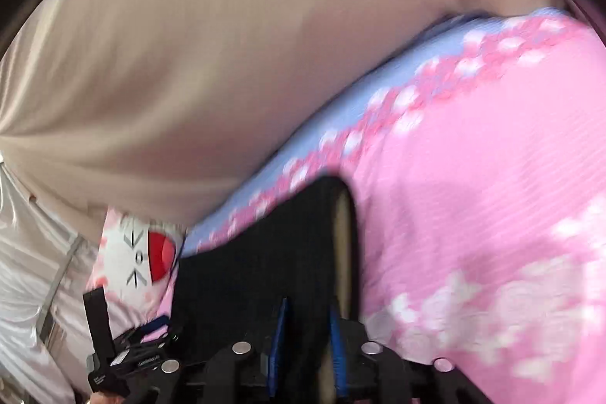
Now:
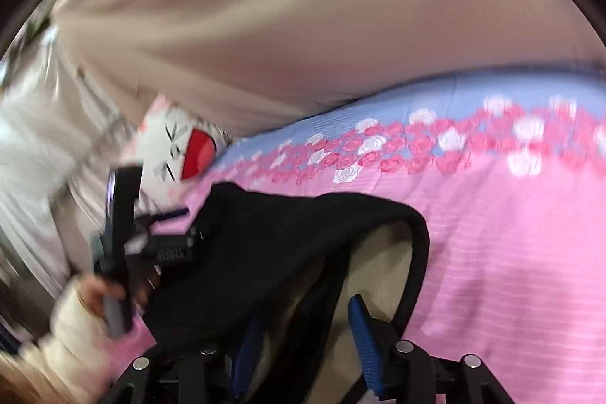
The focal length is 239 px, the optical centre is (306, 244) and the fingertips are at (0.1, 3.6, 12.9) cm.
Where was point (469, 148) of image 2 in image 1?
[366, 137]
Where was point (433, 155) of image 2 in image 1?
[343, 156]
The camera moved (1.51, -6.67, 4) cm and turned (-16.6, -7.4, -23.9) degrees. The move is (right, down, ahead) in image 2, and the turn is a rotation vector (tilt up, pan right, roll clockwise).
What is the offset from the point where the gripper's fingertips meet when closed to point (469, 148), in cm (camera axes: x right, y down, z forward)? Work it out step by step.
In image 1: (366, 137)
Lens distortion: too large to triangulate
Depth: about 18.7 cm
Right of the camera: about 16.7 cm
Down from the camera: about -9.9 cm
From the fingertips = (right, down, depth) - fingertips = (16.7, -9.9, 18.7) - (0.1, 3.6, 12.9) = (16.6, -13.5, 5.8) cm
Between the fingers? no
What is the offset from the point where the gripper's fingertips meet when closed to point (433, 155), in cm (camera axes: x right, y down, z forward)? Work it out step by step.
In image 1: (343, 156)
Lens distortion: too large to triangulate
Depth: about 21.6 cm
Right of the camera: about 13.5 cm
Down from the camera: about -9.5 cm
From the fingertips = (right, down, depth) - fingertips = (13.5, -9.5, 21.6) - (0.1, 3.6, 12.9) = (13.4, -13.1, 8.7) cm
Between the fingers? no
